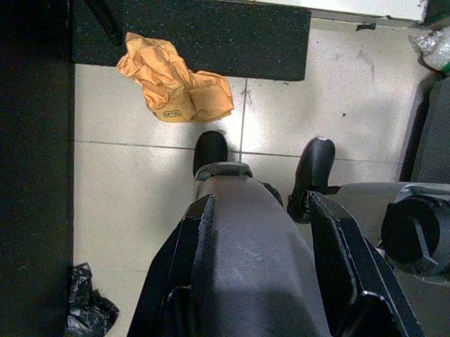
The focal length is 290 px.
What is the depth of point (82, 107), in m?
0.565
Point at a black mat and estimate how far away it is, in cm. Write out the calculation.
Location: (204, 34)
Edge pixels: (71, 25), (307, 45)
Size in the image = √((307 - 71)² + (45 - 25)²) = 237 px
Actual size ≈ 44.7 cm
Distance from the camera = focal length × actual size / size in the image = 290 × 44.7 / 237 = 54.7 cm
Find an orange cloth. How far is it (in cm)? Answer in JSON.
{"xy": [176, 88], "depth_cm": 49.6}
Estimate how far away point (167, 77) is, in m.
0.478
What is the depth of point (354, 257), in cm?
7.5
